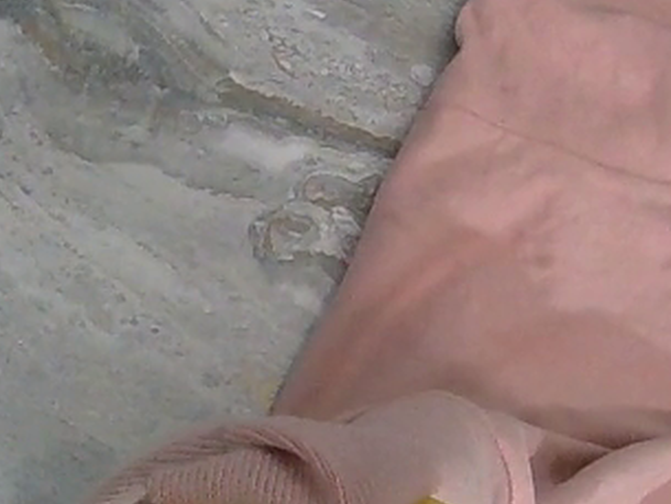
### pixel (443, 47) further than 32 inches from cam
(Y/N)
N

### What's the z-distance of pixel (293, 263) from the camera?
around 13.4 inches

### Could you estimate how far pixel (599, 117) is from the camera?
around 15.3 inches

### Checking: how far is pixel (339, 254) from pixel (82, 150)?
around 4.2 inches

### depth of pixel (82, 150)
around 12.9 inches

